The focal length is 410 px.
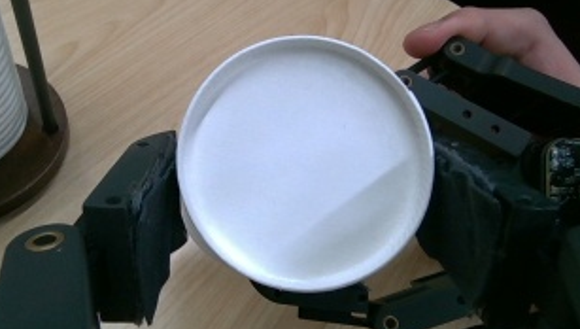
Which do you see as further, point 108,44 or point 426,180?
point 108,44

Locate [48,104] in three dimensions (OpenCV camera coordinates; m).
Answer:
(-0.123, -0.030, 0.197)

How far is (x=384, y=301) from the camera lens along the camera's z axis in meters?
0.137

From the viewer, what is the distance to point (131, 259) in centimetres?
7.1

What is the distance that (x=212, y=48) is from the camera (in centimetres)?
30.1

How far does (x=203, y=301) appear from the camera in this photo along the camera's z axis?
0.652 feet

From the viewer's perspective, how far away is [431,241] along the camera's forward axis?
0.096 meters

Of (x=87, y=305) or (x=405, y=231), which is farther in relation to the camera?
(x=405, y=231)

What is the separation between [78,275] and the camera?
0.191ft

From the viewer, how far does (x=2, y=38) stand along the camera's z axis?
166mm

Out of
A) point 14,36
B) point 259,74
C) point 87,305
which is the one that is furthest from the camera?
point 14,36

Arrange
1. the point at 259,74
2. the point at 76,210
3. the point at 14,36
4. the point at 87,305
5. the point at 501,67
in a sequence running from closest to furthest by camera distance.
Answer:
the point at 87,305 < the point at 259,74 < the point at 501,67 < the point at 76,210 < the point at 14,36

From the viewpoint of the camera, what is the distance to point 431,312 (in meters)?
0.135

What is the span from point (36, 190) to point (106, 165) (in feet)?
0.124

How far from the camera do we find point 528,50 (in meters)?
0.166

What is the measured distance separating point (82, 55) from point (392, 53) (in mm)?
250

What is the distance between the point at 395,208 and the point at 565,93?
9.3 cm

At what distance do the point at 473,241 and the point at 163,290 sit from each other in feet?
0.513

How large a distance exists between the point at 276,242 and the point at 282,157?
18mm

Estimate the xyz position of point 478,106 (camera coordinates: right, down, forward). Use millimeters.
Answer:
(65, -20, 146)

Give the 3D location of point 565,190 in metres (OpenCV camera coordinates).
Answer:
(0.085, 0.008, 0.135)

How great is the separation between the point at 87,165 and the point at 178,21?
0.143 meters
